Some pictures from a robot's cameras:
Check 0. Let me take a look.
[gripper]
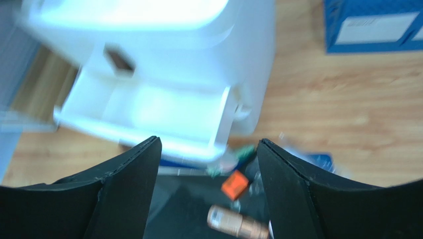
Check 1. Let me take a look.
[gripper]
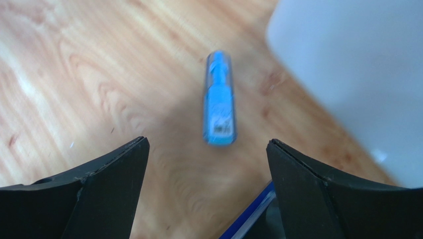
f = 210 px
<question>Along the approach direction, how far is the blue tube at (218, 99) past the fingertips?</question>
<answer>4.1 centimeters.</answer>
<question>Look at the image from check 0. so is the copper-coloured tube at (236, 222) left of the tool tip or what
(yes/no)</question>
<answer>No.</answer>
